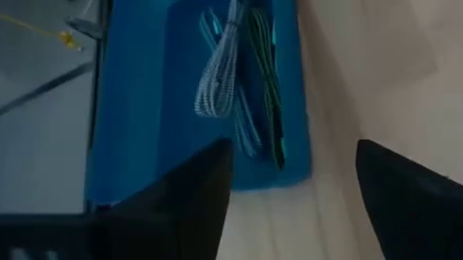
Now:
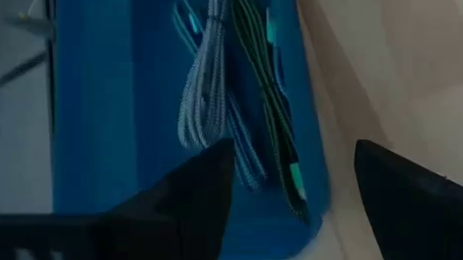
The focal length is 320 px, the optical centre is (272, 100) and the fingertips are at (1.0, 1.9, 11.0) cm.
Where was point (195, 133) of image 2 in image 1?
[208, 105]
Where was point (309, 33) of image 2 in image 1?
[307, 41]
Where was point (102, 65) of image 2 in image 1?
[141, 59]
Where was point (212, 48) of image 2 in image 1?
[228, 45]
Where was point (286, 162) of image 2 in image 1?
[278, 137]
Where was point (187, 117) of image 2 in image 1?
[203, 93]
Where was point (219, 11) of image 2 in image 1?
[236, 18]
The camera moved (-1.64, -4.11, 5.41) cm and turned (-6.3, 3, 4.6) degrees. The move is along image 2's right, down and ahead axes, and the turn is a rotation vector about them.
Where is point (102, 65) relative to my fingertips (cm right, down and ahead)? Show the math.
Same point in image 1: (141, 59)
Lens distortion: small
With the camera's turn undone = (141, 59) rotated by (6.3, -3, -4.6) degrees = (114, 33)
Parallax in y = 33 - 65 = -32 px
Pixels from centre = 33 - 100 = -67 px
Depth = (focal length * move down - pixels from centre * move ahead) / parallax = (320 * (-4.11) - (-67) * 5.41) / (-32) = (-1315.2 - (-362.47)) / (-32) = -952.73 / (-32) = 29.8 cm
Right of the camera = (x - centre x) * depth / focal length = (102 - 272) * 29.8 / 320 = -15.8 cm
Down from the camera = (y - centre y) * depth / focal length = (65 - 100) * 29.8 / 320 = -3.3 cm
From the fingertips = (right, down, depth) - fingertips = (-15.8, -3.3, 29.8) - (1.0, 1.9, 11.0) = (-16.8, -5.2, 18.8) cm
Between the fingers? no
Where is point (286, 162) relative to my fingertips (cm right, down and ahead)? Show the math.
Same point in image 1: (278, 137)
Lens distortion: small
With the camera's turn undone = (278, 137) rotated by (6.3, -3, -4.6) degrees = (263, 102)
Parallax in y = 102 - 162 = -60 px
Pixels from centre = 102 - 100 = 2 px
Depth = (focal length * move down - pixels from centre * move ahead) / parallax = (320 * (-4.11) - 2 * 5.41) / (-60) = (-1315.2 - 10.82) / (-60) = -1326.02 / (-60) = 22.1 cm
Right of the camera = (x - centre x) * depth / focal length = (286 - 272) * 22.1 / 320 = 1.0 cm
Down from the camera = (y - centre y) * depth / focal length = (162 - 100) * 22.1 / 320 = 4.3 cm
From the fingertips = (right, down, depth) - fingertips = (1.0, 4.3, 22.1) - (1.0, 1.9, 11.0) = (0.0, 2.4, 11.1) cm
Between the fingers? no
